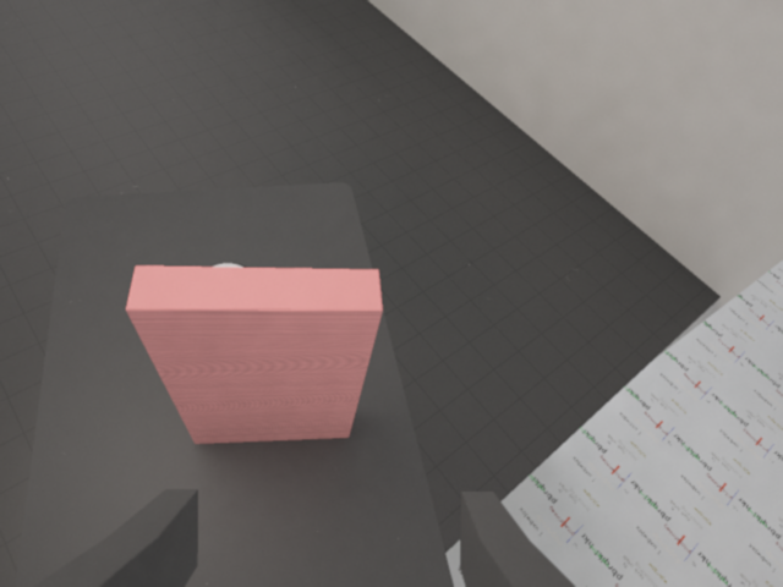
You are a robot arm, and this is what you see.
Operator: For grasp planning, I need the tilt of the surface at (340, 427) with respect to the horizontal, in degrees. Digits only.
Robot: 90
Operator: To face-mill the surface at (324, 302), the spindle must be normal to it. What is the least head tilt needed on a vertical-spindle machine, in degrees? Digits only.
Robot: 1
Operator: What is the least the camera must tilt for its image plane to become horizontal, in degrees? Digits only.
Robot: 35
